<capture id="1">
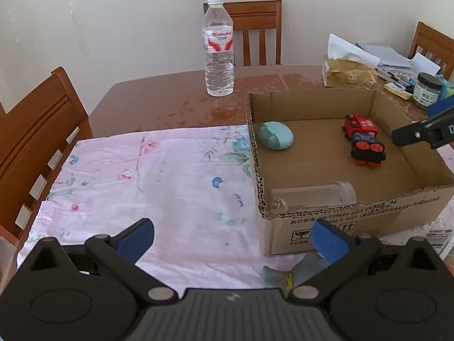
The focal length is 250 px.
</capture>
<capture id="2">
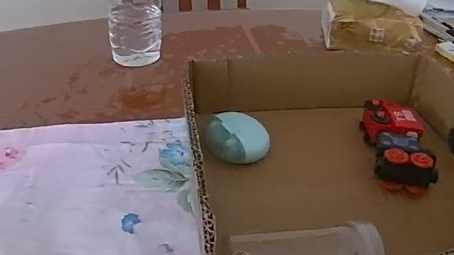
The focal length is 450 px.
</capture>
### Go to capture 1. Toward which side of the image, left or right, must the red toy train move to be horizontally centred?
left

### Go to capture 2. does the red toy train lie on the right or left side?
right

